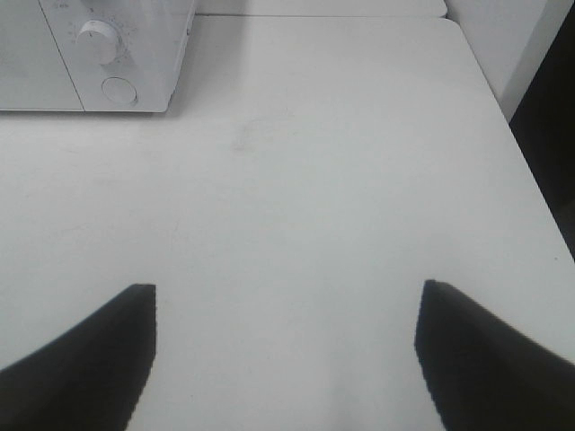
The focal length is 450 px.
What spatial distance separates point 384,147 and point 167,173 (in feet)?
0.780

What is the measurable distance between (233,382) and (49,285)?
0.594 ft

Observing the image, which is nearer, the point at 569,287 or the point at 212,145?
the point at 569,287

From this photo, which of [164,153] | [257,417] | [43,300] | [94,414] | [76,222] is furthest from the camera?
[164,153]

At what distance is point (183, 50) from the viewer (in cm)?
58.4

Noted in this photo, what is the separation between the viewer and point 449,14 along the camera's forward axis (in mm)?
708

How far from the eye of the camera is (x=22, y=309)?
372 mm

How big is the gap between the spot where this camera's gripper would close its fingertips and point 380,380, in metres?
0.248

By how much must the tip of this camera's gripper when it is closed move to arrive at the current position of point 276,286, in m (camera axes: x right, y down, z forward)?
(-0.010, 0.046, 0.263)

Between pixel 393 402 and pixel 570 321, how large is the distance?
0.551 ft

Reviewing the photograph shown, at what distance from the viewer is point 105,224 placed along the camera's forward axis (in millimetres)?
426

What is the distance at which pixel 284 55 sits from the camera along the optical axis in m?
0.615

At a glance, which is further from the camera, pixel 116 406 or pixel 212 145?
pixel 212 145

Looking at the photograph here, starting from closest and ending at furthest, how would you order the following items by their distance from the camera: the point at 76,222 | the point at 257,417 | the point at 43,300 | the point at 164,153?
the point at 257,417 < the point at 43,300 < the point at 76,222 < the point at 164,153

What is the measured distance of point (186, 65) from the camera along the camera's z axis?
1.957 feet

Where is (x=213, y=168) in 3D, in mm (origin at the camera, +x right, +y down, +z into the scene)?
(-79, -31, 475)

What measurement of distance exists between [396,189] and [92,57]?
0.327 metres

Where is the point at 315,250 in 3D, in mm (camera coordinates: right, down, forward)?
(26, 49, 407)

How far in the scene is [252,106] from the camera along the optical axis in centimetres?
54.4

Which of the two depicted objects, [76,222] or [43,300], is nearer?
[43,300]

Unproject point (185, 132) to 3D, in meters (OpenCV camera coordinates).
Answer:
(-0.116, -0.074, 0.512)

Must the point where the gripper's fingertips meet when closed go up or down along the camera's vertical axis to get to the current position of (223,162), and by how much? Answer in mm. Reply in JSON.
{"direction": "up", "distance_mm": 68}

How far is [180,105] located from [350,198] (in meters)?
0.243

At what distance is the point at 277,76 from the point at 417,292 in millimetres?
335

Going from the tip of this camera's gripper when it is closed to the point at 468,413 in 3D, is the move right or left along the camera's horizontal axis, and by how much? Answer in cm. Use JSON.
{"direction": "right", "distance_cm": 3.8}

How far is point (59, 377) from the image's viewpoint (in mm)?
73

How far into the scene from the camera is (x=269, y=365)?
341mm
